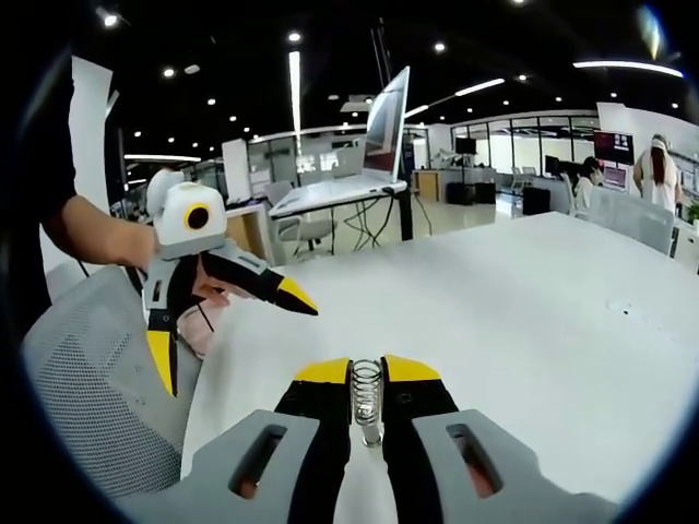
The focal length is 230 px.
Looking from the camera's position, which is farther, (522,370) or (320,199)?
(320,199)

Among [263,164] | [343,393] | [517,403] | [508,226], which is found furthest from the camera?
[263,164]

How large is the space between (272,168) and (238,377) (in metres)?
5.60

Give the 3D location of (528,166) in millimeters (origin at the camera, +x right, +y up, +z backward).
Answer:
(3932, 2110, -4021)

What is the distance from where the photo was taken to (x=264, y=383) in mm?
206

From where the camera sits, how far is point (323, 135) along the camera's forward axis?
16.033 ft

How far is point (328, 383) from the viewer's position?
84 millimetres

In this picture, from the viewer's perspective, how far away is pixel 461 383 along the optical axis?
0.18m

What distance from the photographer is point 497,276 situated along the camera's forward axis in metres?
0.35

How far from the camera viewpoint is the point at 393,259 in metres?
0.48

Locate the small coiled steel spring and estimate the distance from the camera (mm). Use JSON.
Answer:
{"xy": [368, 396], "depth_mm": 101}

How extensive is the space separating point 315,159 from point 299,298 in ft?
17.77

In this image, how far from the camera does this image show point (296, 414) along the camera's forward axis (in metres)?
0.06

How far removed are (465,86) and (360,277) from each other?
4.83 m

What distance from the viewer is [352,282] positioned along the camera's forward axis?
407 millimetres

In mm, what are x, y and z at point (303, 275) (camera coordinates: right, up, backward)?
(-112, -37, -453)

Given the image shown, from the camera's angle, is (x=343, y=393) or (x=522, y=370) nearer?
(x=343, y=393)

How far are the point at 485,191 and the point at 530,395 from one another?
512.5 centimetres
